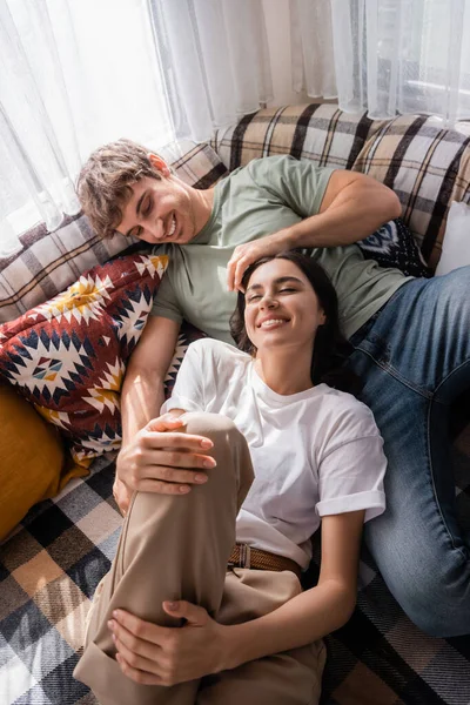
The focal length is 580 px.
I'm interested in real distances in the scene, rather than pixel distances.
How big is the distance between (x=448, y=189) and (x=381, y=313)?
41 cm

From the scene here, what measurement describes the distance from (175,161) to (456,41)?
0.90m

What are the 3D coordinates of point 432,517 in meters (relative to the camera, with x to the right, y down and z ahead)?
(0.40, 0.34, 1.18)

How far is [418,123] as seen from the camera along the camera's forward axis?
171cm

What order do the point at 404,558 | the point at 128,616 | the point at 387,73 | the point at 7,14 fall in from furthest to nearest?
the point at 387,73
the point at 7,14
the point at 404,558
the point at 128,616

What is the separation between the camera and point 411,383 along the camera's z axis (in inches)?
53.9

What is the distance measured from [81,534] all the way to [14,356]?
18.9 inches

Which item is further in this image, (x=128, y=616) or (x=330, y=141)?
(x=330, y=141)

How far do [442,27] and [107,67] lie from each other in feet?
3.28

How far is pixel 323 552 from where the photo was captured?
117 cm

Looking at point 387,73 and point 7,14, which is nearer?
point 7,14

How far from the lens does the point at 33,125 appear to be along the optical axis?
1.55m

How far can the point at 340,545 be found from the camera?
115 centimetres

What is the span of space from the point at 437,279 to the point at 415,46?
0.76 m

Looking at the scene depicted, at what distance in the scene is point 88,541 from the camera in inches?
56.6

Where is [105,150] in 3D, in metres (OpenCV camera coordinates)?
(-0.37, -0.57, 1.64)

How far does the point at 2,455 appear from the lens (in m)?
1.44

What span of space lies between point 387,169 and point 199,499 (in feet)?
3.90

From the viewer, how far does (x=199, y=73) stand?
1888 millimetres

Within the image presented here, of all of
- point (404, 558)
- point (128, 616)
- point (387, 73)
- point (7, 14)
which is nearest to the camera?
point (128, 616)

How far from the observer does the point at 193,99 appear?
1.90 m

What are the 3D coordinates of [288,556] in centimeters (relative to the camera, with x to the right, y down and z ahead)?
(11, 43, 121)

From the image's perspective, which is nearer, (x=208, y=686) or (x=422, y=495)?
(x=208, y=686)
